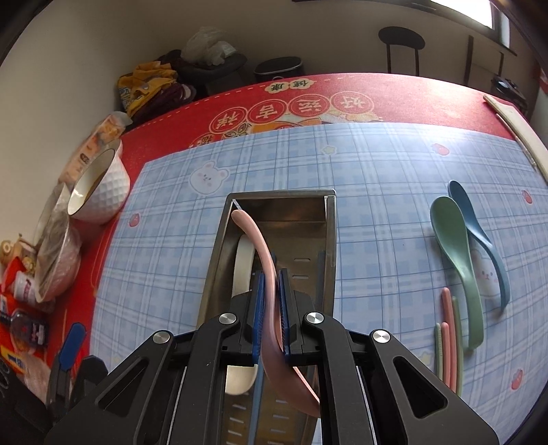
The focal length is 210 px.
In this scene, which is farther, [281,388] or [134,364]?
[281,388]

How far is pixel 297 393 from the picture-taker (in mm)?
74

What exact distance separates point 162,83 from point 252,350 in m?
0.831

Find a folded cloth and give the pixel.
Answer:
[520, 130]

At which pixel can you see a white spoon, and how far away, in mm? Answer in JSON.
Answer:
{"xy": [243, 270], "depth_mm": 174}

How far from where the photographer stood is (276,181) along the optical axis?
23.5cm

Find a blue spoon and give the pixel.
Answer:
[480, 236]

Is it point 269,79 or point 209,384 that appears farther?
point 269,79

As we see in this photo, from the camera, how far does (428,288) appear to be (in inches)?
5.48

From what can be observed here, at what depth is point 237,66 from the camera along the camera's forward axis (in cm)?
72.6

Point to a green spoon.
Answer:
[457, 253]

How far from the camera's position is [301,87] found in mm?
338

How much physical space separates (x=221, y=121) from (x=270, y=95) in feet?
0.349

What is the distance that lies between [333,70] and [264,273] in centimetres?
115.9

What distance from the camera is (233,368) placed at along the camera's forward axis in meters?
0.138

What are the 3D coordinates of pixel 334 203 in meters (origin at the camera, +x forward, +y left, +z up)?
(0.158, -0.049, 0.019)

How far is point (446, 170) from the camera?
0.183 metres

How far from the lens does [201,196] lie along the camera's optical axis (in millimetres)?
256

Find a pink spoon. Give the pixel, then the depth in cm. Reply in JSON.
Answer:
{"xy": [260, 246], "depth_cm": 13.1}

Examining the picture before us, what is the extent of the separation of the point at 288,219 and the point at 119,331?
0.251m

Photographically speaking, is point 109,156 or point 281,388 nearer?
point 281,388

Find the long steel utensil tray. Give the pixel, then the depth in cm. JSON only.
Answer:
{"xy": [328, 218], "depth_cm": 15.3}

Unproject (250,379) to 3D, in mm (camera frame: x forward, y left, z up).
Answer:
(131, 15, -116)
